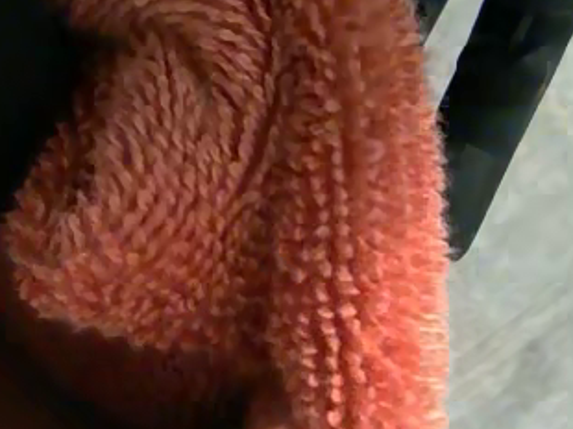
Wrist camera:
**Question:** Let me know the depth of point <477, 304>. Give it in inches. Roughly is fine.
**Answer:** 26in

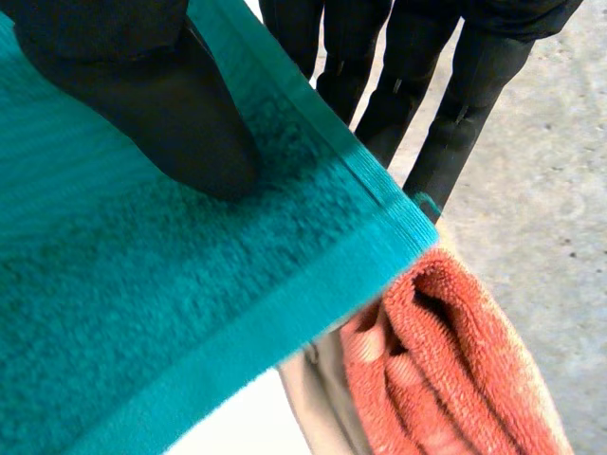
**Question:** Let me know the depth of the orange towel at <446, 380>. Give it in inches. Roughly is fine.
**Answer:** 7in

